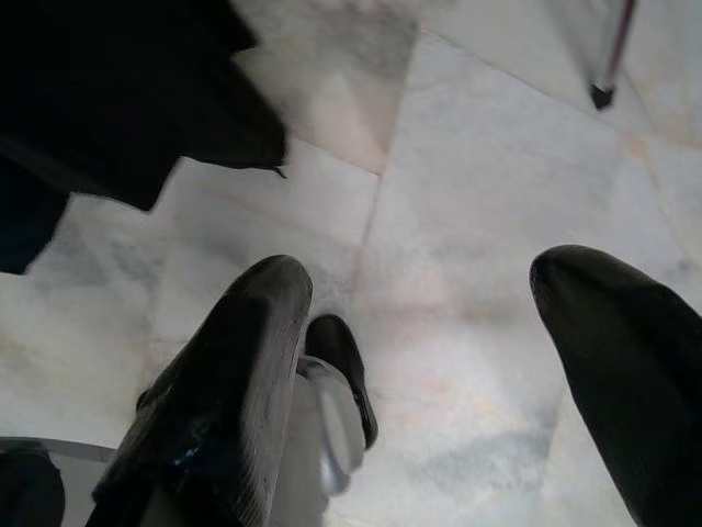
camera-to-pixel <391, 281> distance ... 61.4 centimeters
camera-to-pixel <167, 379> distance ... 6.2 centimeters
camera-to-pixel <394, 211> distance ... 61.5 centimeters
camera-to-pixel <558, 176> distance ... 61.0 centimeters
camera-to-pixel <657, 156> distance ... 60.5 centimeters
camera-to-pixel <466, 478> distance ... 62.3 centimeters
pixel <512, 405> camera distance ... 62.0 centimeters
